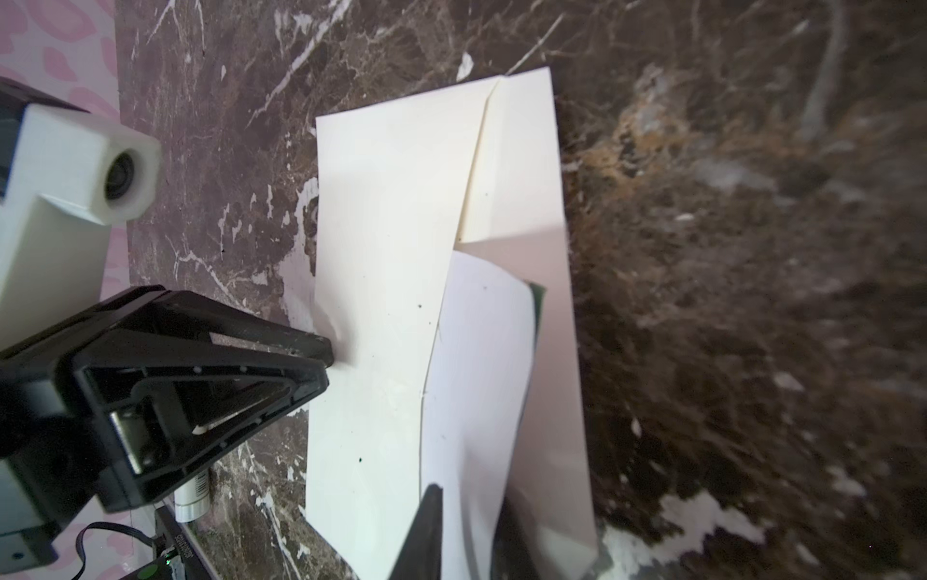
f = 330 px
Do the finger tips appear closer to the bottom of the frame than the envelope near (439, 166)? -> Yes.
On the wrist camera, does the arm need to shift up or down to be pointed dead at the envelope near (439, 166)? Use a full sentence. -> Aiming the end effector at the envelope near (439, 166) requires, in the camera image, a move up.
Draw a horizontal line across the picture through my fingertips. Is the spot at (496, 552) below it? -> Yes.
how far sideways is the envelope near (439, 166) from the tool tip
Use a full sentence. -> The arm's lateral step to align the jaws with the envelope near (439, 166) is 0.7 cm left.
